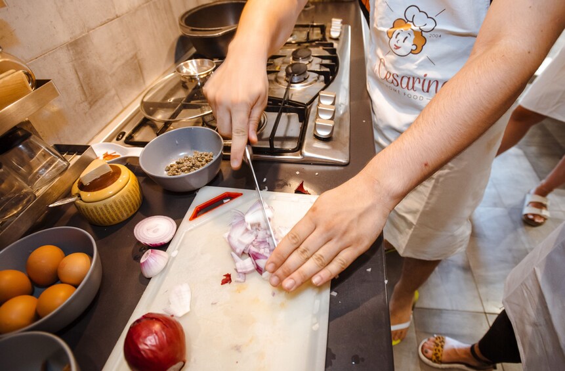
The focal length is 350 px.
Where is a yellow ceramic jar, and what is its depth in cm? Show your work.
Position in the image: (109, 196)
Edges: (77, 208), (139, 186)
Span in the image = sqrt((139 - 77)^2 + (208 - 186)^2) = 66 px
True span ≈ 10.0 cm
Depth = focal length * true span / span in the image = 350 * 10.0 / 66 = 53.0 cm
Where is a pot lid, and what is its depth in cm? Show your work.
Position in the image: (174, 100)
Edges: (141, 102), (205, 98)
Span in the image = sqrt((205 - 141)^2 + (102 - 98)^2) = 64 px
True span ≈ 14.3 cm
Depth = focal length * true span / span in the image = 350 * 14.3 / 64 = 78.2 cm
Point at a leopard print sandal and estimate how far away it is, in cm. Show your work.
Position in the image: (454, 365)
Edges: (418, 349), (495, 368)
Span in the image = sqrt((495 - 418)^2 + (368 - 349)^2) = 79 px
True span ≈ 20.4 cm
Depth = focal length * true span / span in the image = 350 * 20.4 / 79 = 90.4 cm
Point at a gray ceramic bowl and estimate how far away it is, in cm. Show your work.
Position in the image: (178, 150)
Edges: (141, 167), (223, 146)
Span in the image = sqrt((223 - 141)^2 + (167 - 146)^2) = 85 px
True span ≈ 15.4 cm
Depth = focal length * true span / span in the image = 350 * 15.4 / 85 = 63.4 cm
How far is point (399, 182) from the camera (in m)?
0.483
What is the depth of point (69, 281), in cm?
45.4
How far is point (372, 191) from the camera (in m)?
0.480
